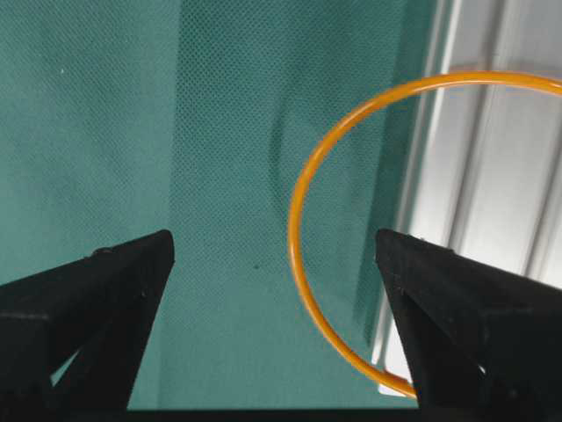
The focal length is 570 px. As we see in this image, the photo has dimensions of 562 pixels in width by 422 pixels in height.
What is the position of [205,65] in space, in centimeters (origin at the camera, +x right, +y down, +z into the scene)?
(-2.8, -5.9, 21.9)

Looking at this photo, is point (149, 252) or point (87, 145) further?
point (87, 145)

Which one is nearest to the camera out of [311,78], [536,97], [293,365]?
[536,97]

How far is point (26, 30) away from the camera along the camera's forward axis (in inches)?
8.57

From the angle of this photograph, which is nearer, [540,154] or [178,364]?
[540,154]

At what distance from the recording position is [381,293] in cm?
24.3

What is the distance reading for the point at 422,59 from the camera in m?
0.213

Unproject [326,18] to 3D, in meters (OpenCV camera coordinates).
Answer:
(0.018, -0.075, 0.211)

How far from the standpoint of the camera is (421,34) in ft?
0.693

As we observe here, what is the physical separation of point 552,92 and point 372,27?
0.067 metres

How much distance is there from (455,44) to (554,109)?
4.1cm

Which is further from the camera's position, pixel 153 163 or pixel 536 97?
pixel 153 163

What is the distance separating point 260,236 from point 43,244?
94mm

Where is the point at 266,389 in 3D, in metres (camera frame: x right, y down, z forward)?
(-0.005, 0.079, 0.267)

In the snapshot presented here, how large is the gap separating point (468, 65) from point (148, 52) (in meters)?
0.117

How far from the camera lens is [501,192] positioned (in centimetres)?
19.9

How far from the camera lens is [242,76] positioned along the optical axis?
21.9cm

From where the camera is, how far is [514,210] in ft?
0.660

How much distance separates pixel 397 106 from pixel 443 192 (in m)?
0.041

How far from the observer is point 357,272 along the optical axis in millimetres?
244

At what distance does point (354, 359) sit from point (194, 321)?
0.248 ft

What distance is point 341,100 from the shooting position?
220mm

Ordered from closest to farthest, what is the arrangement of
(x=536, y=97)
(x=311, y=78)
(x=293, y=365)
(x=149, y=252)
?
(x=149, y=252)
(x=536, y=97)
(x=311, y=78)
(x=293, y=365)
